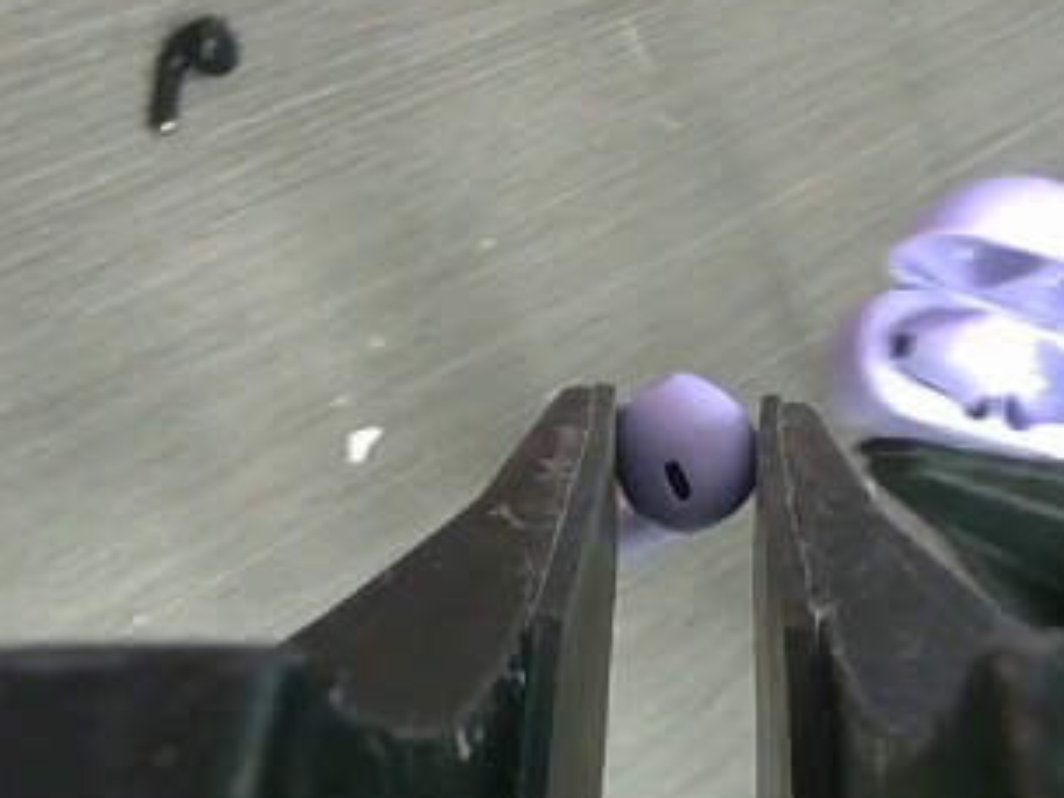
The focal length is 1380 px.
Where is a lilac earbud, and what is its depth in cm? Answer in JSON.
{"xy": [680, 435], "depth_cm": 13.8}
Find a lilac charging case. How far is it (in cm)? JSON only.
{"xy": [1023, 278], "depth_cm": 20.5}
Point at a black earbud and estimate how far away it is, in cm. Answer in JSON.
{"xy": [197, 50], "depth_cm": 34.3}
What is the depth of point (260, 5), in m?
0.363
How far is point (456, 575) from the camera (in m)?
0.094
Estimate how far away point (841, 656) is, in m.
0.078
